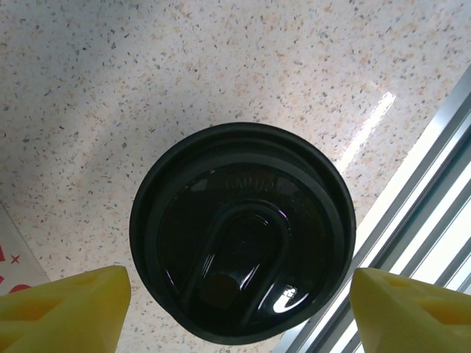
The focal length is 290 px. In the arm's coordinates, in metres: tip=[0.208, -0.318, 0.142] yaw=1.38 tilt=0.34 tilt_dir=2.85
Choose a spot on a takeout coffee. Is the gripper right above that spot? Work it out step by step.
Takeout coffee: pixel (243, 246)
Where the gripper would land: (238, 267)
Offset right in the picture ≈ 0.002 m
Offset up in the picture ≈ 0.007 m
Picture right, in the arm's axes = (cos(yaw), sin(yaw)) = (cos(1.38), sin(1.38)) = (0.190, 0.982)
Picture up, in the arm's axes = (-sin(yaw), cos(yaw)) = (-0.982, 0.190)
Move = offset right × picture right + offset up × picture up = 0.002 × (0.190, 0.982) + 0.007 × (-0.982, 0.190) = (-0.006, 0.003) m
Target = tip + move = (0.208, -0.318) + (-0.006, 0.003) = (0.202, -0.315) m
Length of the move = √((-0.006)² + 0.003²) = 0.007 m
Lined up (within 0.02 m)? 0.007 < 0.02, so yes
